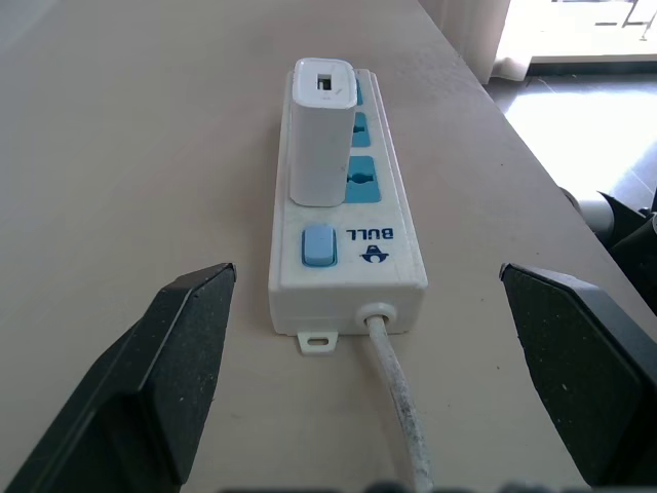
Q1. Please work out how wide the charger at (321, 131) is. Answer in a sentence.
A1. Edge to edge, the charger at (321, 131) spans 0.022 m.

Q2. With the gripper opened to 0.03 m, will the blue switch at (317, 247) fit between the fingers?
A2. yes

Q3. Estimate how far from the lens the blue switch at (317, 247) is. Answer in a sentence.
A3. The distance from the camera to the blue switch at (317, 247) comes out to 0.152 m.

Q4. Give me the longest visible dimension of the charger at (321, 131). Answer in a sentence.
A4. The object referred to as the charger at (321, 131) is roughly 0.057 m long.

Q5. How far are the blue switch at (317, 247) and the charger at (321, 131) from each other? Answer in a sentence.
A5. As the crow flies, the blue switch at (317, 247) to the charger at (321, 131) is 0.041 m.

